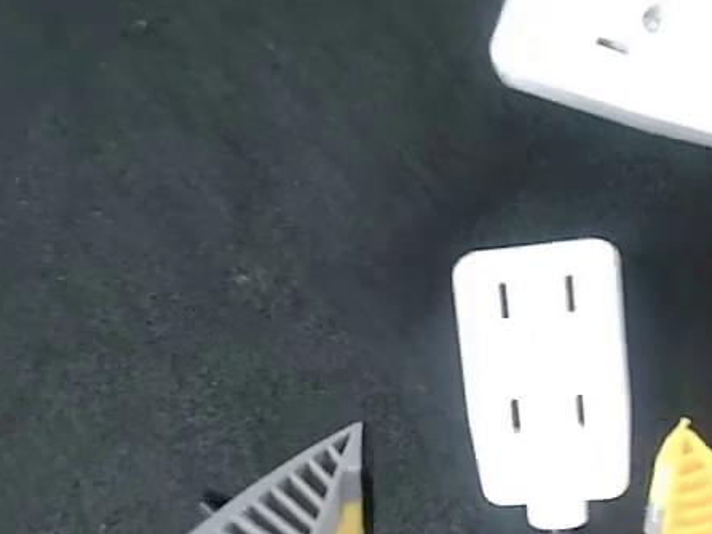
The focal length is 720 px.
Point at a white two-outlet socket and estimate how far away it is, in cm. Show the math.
Pixel: (540, 373)
Opposite edges: (533, 245), (561, 530)
Size in the image = √((561 − 533)² + (530 − 245)²) = 286 px
Physical size ≈ 4.8 cm
Depth = focal length × physical size ÷ size in the image = 720 × 4.8 ÷ 286 = 12.1 cm
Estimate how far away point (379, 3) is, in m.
0.15
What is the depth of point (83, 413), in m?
0.17
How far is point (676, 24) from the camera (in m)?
0.12
